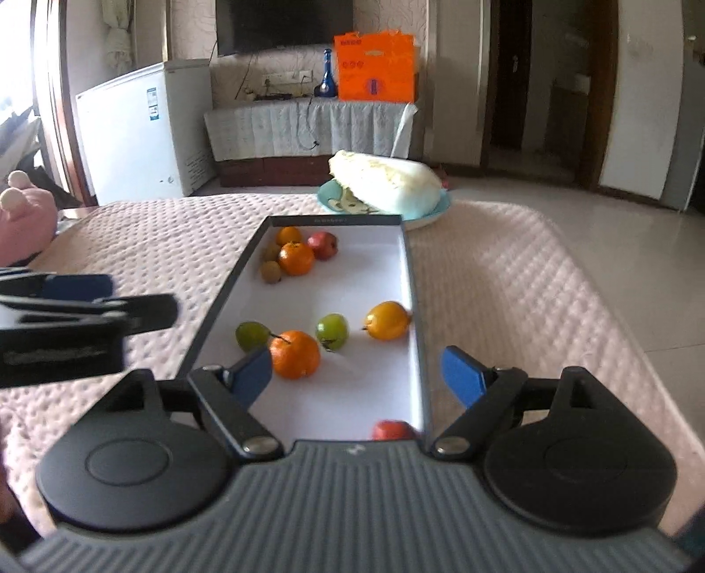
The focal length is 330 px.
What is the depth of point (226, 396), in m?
0.072
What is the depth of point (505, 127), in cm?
286.1
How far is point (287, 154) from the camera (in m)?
1.786
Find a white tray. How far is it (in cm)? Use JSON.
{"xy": [361, 385], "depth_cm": 24.9}
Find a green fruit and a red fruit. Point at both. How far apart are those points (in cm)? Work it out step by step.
Green fruit: pixel (331, 329), depth ≈ 26.7 cm
Red fruit: pixel (324, 243), depth ≈ 37.9 cm
Difference across the image ≈ 8.2 cm
Depth difference = 37.9 - 26.7 = 11.2 cm
Straight-line distance = √(difference across the image² + depth difference²) = √(8.2² + 11.2²) = 13.9 cm
